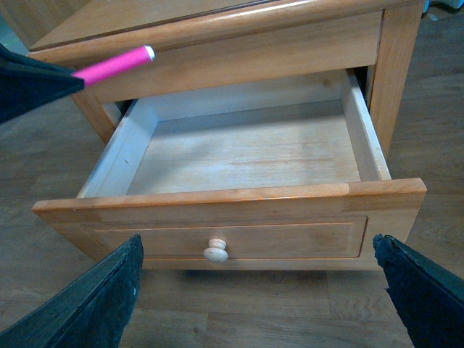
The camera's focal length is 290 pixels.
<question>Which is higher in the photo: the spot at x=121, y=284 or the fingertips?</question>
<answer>The fingertips.</answer>
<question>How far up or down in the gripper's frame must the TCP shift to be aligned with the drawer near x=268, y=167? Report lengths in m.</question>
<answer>0.12 m down.</answer>
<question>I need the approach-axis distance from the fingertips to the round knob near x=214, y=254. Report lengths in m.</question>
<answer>Approx. 0.14 m.</answer>
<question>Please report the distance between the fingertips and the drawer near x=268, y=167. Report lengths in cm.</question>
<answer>Approx. 32 cm.</answer>
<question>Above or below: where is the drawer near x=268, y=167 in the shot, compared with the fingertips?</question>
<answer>Above.</answer>
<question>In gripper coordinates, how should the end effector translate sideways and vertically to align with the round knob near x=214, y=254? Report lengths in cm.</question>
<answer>3 cm to the left / 14 cm down.</answer>
